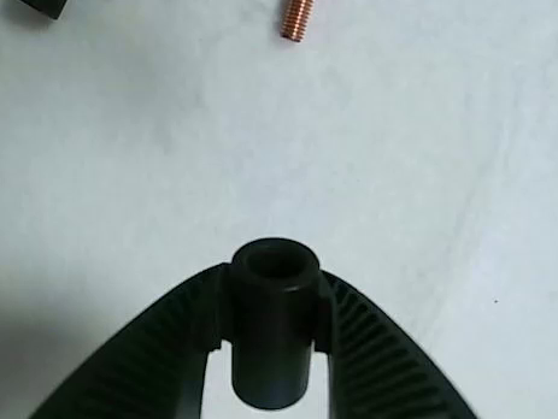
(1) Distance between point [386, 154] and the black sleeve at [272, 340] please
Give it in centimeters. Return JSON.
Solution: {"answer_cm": 11.4}
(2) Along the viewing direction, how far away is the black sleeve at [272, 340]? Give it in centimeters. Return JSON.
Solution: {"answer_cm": 13.1}
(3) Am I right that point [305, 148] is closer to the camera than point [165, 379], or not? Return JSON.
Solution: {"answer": false}
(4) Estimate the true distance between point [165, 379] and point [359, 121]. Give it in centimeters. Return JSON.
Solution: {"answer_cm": 14.9}
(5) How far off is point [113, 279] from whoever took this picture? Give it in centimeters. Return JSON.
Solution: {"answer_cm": 22.1}
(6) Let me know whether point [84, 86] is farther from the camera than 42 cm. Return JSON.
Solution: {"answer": false}
